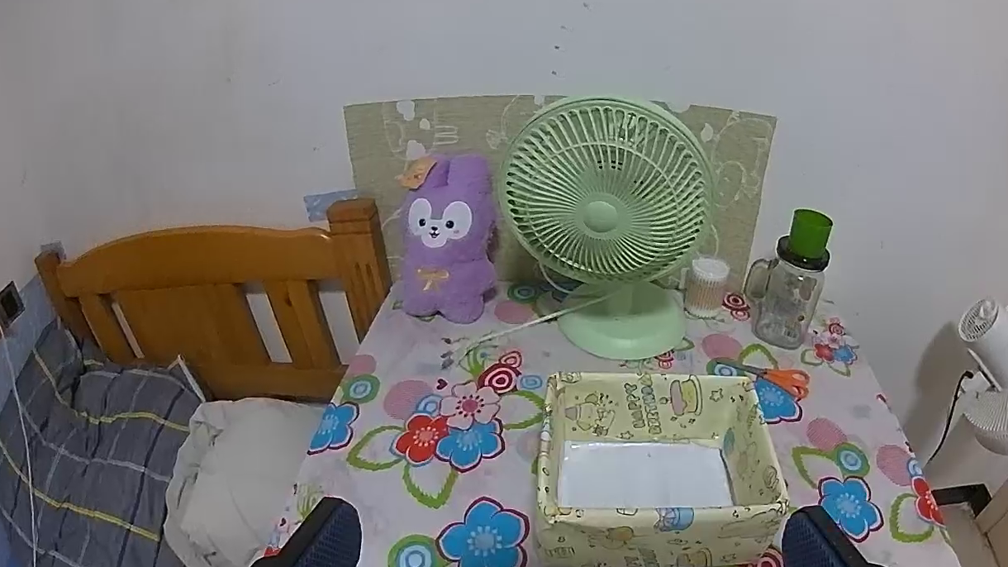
Would pushing the purple plush toy to the right, as seen from the camera, move it toward the green fan?
Answer:
yes
Put a dot at the midpoint of the purple plush toy and the green fan: is the purple plush toy to the dot's left or right?
Answer:
left
